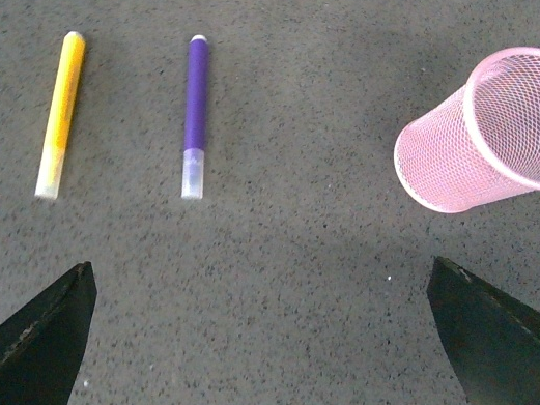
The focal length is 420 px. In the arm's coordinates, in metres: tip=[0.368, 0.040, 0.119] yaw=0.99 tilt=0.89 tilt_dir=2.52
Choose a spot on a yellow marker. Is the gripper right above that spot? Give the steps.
Yellow marker: at (60, 114)
Spot straight below the gripper: (209, 322)
Error right in the image ≈ -0.115 m
Error up in the image ≈ 0.142 m
Image right, in the arm's axes = (cos(yaw), sin(yaw)) = (cos(0.99), sin(0.99)) = (0.549, 0.836)
Image up, in the arm's axes = (-sin(yaw), cos(yaw)) = (-0.836, 0.549)
Move = error right × image right + error up × image up = -0.115 × (0.549, 0.836) + 0.142 × (-0.836, 0.549) = (-0.182, -0.018) m
Target = tip + move = (0.368, 0.040) + (-0.182, -0.018) = (0.186, 0.022) m
Distance to move = √((-0.182)² + (-0.018)²) = 0.183 m
Lined up (within 0.02 m)? 0.183 ≥ 0.02, so no
